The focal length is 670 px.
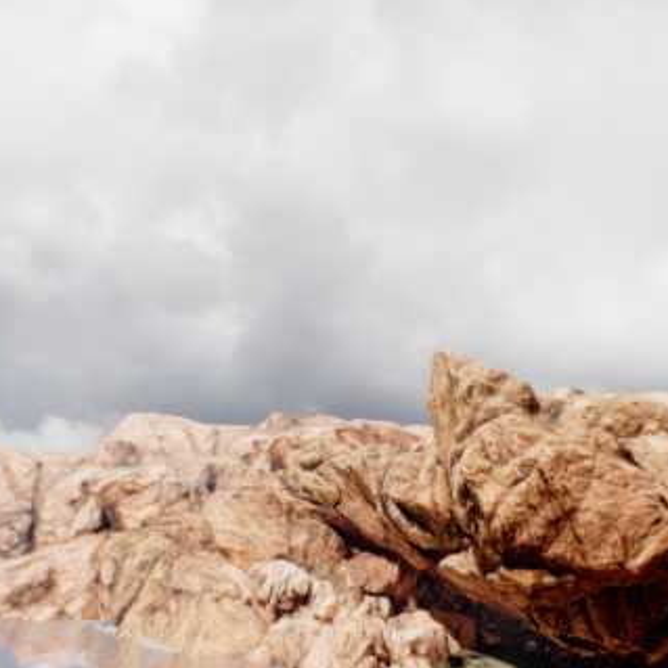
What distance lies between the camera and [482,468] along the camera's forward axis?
68185 millimetres

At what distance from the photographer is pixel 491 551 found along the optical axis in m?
68.3

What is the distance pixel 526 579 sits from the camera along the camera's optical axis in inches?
2554

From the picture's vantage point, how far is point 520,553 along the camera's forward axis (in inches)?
2582

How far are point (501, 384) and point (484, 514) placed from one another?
56.4 ft

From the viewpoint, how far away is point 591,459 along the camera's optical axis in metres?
66.0

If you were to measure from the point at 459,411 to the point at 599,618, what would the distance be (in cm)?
2707

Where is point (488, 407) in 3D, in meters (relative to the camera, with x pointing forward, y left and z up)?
(74.98, -17.69, -9.00)

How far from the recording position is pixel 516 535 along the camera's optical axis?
211ft

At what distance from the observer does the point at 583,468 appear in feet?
214

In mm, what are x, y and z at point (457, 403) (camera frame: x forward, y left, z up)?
(77224, -14531, -8770)

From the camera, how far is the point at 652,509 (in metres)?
62.7

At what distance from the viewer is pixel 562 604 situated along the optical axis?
70.6 m

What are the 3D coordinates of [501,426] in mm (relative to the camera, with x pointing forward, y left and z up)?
(71017, -18170, -10569)

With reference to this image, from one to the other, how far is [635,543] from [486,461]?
16.1m

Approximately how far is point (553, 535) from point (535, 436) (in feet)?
35.1
